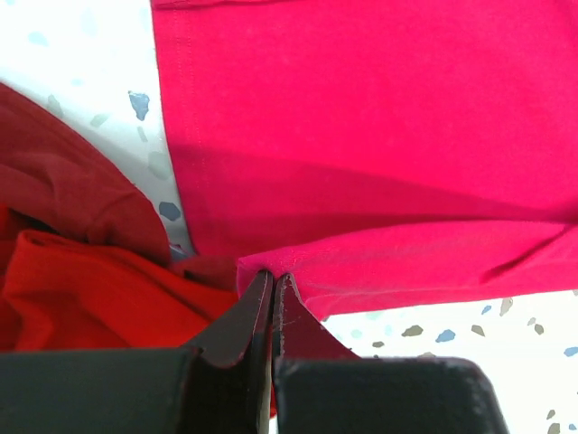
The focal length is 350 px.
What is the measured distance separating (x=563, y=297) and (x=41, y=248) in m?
0.39

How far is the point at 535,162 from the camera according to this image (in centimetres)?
26.3

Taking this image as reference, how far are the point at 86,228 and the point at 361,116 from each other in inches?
7.19

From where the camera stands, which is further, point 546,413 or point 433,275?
point 546,413

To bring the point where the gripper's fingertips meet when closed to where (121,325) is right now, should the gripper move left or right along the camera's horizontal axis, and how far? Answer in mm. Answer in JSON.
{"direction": "left", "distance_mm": 74}

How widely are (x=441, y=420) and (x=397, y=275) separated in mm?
231

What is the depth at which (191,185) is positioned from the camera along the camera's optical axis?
0.791 feet

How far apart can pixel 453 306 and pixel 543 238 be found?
0.282ft

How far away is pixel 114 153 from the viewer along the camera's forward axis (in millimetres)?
229

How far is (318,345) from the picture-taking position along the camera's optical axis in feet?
0.25

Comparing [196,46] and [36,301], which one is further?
[196,46]

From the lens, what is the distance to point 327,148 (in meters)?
0.25

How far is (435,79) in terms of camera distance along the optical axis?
24.4cm

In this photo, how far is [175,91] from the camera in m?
0.23

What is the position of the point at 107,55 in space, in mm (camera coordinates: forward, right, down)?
(216, -116, -102)

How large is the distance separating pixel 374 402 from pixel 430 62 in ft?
0.85

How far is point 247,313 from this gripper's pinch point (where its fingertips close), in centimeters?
5.2

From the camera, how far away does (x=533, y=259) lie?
26.3 cm

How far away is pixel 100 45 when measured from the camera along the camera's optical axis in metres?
0.21

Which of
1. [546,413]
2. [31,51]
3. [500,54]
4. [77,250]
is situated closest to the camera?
[77,250]

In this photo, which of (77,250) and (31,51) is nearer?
(77,250)

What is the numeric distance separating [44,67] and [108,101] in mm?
40

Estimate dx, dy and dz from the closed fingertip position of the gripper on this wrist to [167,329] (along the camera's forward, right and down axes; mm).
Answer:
(15, -51, 27)

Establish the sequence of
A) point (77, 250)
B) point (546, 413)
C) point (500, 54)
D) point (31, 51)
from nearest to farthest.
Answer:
point (77, 250) < point (31, 51) < point (500, 54) < point (546, 413)

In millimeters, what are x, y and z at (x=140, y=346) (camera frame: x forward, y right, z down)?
(169, -75, 61)

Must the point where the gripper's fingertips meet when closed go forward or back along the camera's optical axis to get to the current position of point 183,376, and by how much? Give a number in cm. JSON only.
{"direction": "back", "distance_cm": 11.4}

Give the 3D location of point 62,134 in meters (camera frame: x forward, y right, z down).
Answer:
(0.193, -0.129, -0.047)
